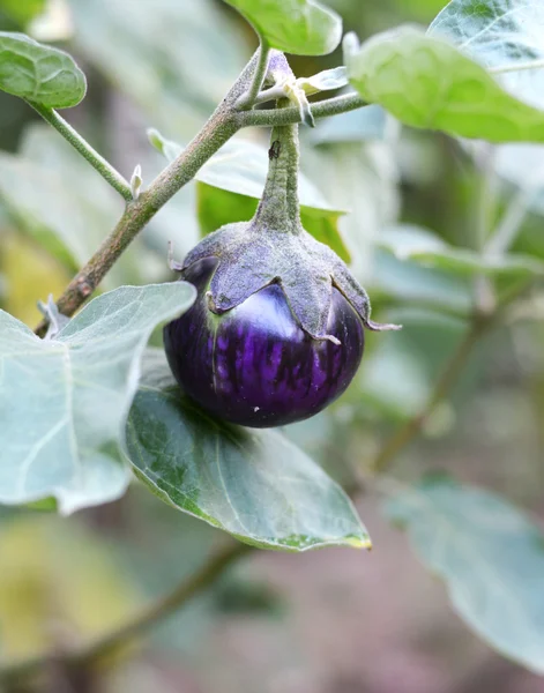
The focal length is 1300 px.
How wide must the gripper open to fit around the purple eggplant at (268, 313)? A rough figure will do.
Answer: 7 centimeters
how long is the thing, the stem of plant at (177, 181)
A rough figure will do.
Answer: 12 centimeters
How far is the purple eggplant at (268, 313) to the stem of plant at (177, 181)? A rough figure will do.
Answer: 5 centimeters
